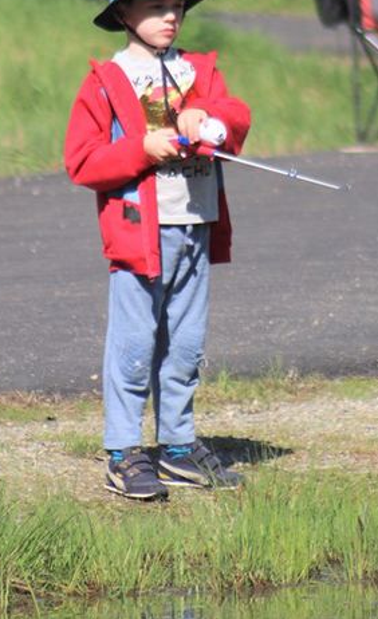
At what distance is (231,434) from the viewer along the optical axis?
50.3 feet

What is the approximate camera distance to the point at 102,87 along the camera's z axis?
12948 mm

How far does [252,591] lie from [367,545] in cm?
49

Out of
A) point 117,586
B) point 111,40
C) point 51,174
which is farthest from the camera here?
point 111,40

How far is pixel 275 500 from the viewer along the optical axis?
12.0 metres

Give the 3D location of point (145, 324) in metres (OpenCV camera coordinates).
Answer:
(-0.13, 0.05, 13.08)

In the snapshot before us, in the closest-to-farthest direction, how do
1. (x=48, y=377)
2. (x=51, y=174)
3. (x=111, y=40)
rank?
(x=48, y=377)
(x=51, y=174)
(x=111, y=40)

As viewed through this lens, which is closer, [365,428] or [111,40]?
[365,428]

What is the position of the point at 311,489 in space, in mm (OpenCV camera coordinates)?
(345, 508, 12411)

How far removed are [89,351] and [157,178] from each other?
5908mm

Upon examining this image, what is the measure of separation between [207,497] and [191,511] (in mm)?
386

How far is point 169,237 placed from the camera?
12975mm

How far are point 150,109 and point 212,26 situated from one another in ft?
90.1

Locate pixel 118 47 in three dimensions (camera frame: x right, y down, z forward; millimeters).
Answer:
(-613, -2283, 38357)

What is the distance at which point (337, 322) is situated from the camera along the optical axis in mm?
19815

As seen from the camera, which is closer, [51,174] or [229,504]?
[229,504]

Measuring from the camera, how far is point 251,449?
14.6 metres

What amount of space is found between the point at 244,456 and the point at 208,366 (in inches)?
146

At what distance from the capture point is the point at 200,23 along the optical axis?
131 feet

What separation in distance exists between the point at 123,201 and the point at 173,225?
16 centimetres

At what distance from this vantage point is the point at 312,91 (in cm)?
3758

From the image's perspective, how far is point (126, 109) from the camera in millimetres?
12886

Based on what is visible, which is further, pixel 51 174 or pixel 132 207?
pixel 51 174
